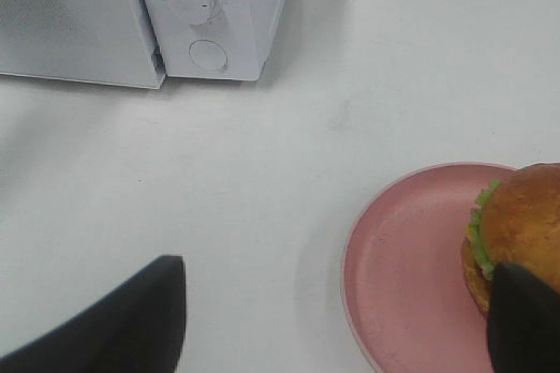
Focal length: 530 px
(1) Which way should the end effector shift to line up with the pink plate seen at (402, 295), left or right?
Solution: Right.
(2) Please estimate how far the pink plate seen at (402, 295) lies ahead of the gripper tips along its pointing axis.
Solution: Around 21.5 cm.
